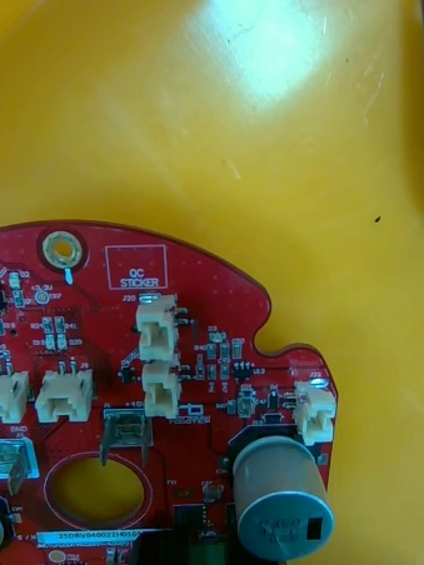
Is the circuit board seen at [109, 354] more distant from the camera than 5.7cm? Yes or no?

Yes.

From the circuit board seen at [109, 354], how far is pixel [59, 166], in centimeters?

3.5

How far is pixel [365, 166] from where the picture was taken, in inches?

3.6

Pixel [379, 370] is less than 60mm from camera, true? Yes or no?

No.

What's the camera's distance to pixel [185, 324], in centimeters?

8.3

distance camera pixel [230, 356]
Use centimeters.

8.5

